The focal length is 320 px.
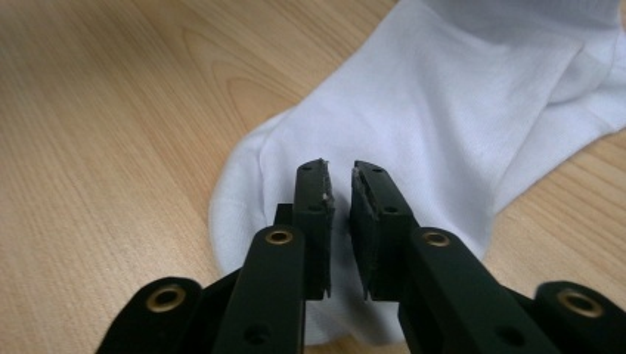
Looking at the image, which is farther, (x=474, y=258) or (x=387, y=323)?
(x=387, y=323)

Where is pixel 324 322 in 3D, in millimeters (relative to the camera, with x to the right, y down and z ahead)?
(3, 39, 85)

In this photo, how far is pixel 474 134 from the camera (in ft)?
0.36

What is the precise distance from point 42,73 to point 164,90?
64mm

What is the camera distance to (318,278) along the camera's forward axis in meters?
0.08

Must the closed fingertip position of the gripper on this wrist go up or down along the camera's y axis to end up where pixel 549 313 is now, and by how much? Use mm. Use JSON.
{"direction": "down", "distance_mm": 17}

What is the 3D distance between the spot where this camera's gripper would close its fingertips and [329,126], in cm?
2.7

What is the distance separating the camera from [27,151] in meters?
0.13

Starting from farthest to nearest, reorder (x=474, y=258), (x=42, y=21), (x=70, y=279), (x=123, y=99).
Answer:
(x=42, y=21)
(x=123, y=99)
(x=70, y=279)
(x=474, y=258)

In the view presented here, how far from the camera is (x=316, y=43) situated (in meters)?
0.16

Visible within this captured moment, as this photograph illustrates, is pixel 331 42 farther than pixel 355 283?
Yes

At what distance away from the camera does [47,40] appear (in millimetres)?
164

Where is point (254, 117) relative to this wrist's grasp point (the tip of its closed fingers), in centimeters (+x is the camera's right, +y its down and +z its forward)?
(-3.4, -3.2, 2.6)

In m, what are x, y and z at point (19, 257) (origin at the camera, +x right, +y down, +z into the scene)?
(-0.103, 0.028, 0.112)

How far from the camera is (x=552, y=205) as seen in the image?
0.383 ft

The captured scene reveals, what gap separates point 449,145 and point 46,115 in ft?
0.55

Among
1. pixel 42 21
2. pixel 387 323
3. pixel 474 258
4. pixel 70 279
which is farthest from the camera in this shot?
pixel 42 21

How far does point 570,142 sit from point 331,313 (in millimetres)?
119

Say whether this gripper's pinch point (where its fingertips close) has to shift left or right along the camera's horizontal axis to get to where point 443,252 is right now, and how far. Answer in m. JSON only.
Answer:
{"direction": "right", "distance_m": 0.018}

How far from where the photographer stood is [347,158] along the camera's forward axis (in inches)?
4.39

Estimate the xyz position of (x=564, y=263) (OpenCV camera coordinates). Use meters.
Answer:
(0.085, 0.029, 0.107)

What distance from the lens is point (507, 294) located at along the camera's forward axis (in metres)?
0.05

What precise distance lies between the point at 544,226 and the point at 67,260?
0.17 meters

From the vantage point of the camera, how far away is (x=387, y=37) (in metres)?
0.15

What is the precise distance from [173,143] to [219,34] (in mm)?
67

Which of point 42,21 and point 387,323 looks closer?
point 387,323
